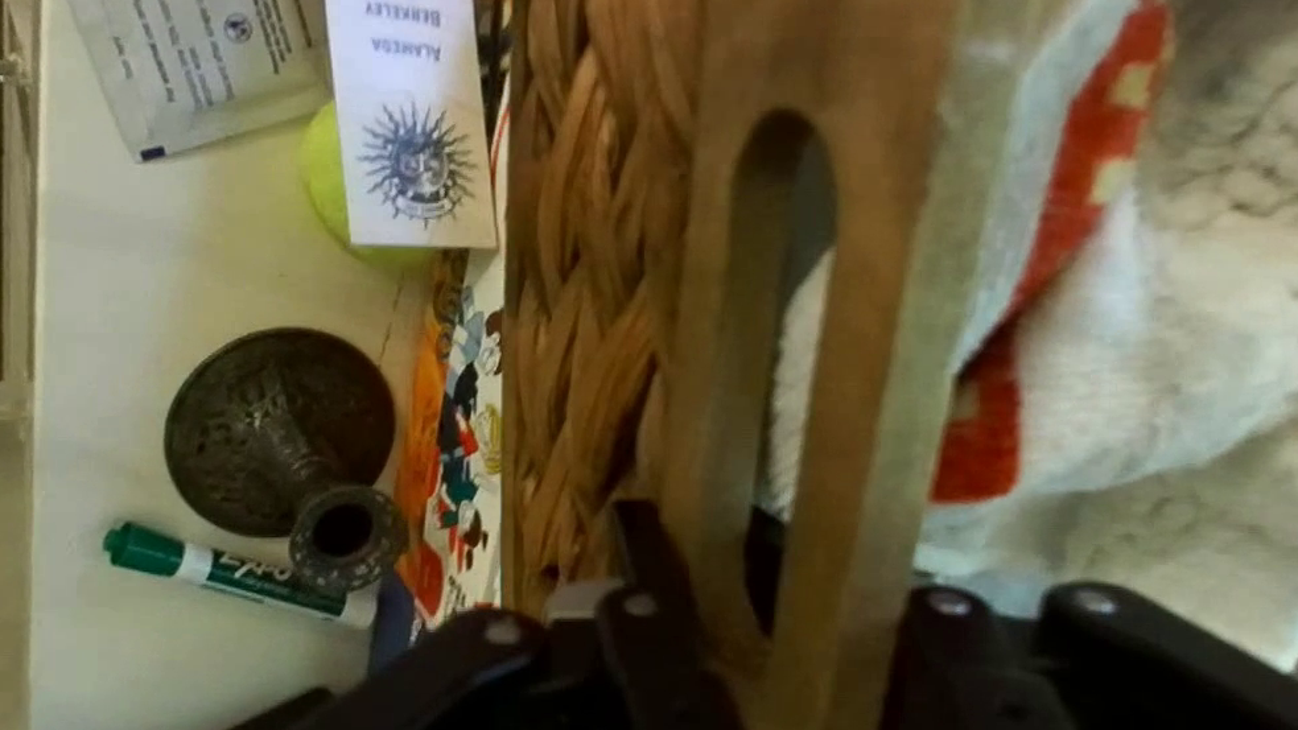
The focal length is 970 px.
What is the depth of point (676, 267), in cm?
13.8
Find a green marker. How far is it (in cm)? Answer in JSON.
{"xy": [243, 574], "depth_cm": 40.0}
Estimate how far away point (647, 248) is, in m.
0.144
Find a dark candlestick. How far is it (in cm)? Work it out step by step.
Pixel: (284, 433)
Edges: (248, 536), (364, 353)
Size in pixels = sqrt((364 - 248)**2 + (536 - 353)**2) = 217 px
Physical size ~ 9.1 cm
Distance = focal length * physical size / size in pixels = 970 * 9.1 / 217 = 40.7 cm
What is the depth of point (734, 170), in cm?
11.9
